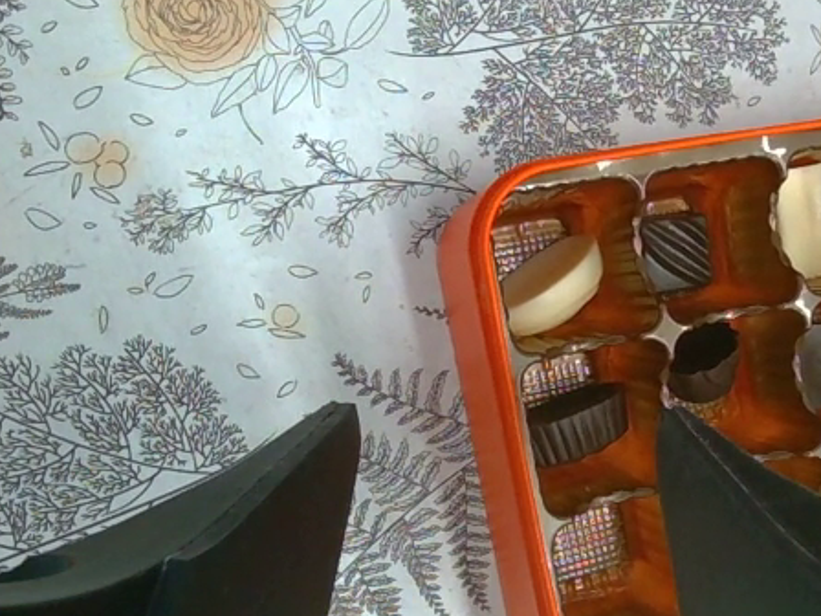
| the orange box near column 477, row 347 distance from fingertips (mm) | 60 |
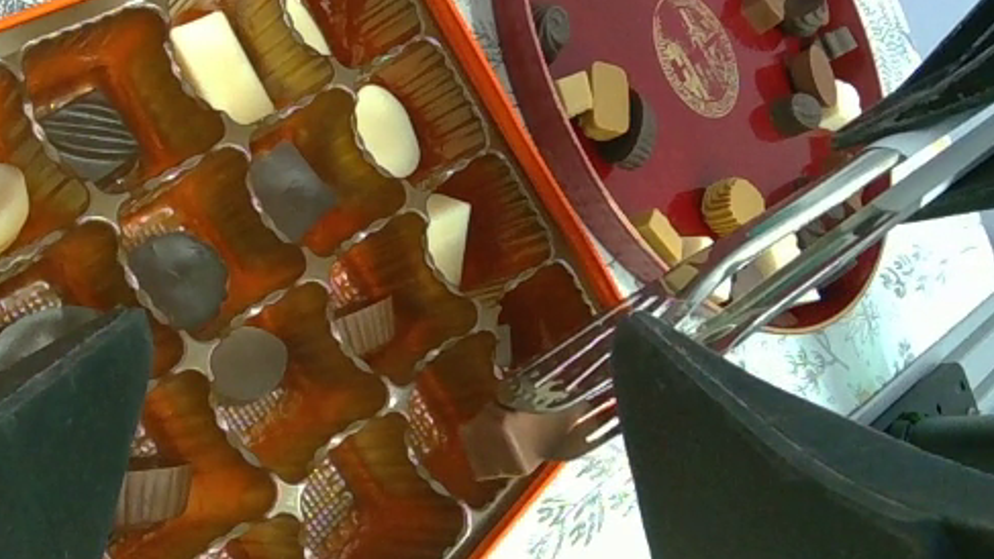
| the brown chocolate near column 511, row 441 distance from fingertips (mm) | 109 |
